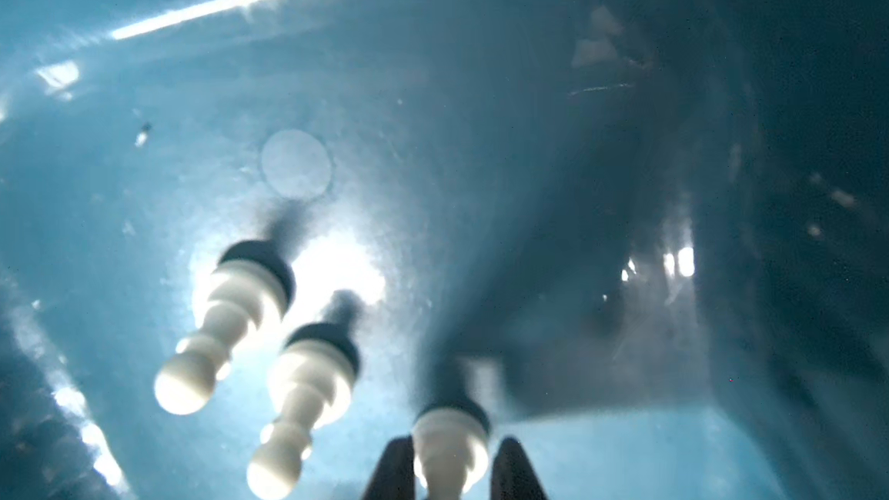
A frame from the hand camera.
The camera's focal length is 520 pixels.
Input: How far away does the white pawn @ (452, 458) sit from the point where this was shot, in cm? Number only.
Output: 9.5
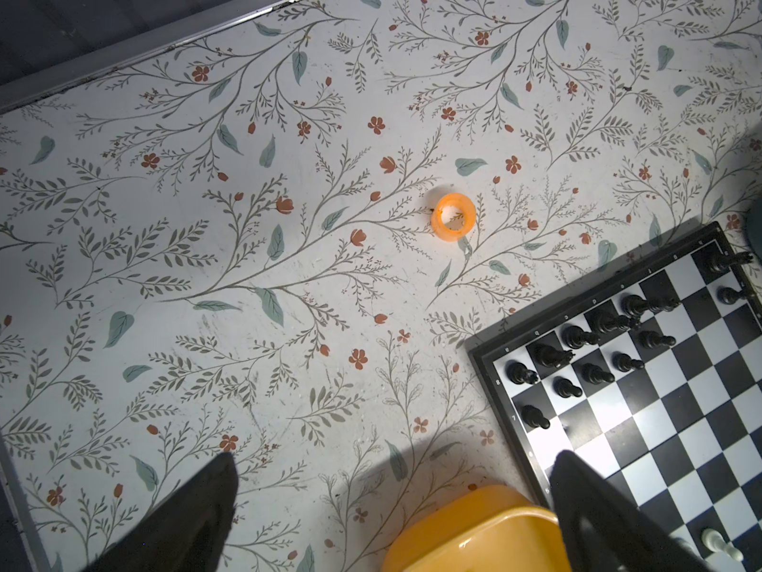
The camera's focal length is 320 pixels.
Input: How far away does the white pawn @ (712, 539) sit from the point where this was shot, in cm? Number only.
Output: 27.7
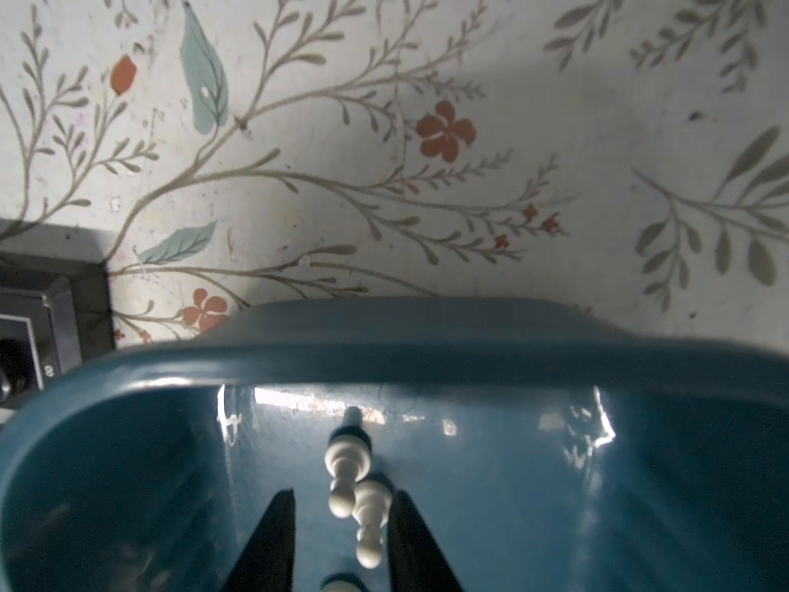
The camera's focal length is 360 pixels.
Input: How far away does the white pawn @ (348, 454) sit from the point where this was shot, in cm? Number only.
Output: 11.9
